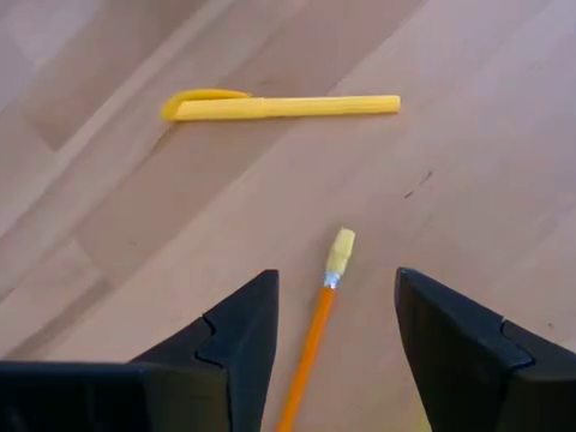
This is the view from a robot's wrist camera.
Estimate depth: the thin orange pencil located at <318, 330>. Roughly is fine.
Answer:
About 222 mm from the camera.
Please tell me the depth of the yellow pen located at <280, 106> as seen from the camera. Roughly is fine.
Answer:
Approximately 224 mm.
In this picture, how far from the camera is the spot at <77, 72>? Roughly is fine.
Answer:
Somewhere near 248 mm.
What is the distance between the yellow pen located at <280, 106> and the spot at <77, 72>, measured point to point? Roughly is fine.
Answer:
That's roughly 136 mm.
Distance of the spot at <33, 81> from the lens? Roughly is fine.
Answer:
Approximately 252 mm.
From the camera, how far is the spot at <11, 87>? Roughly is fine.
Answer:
The depth is 254 mm.
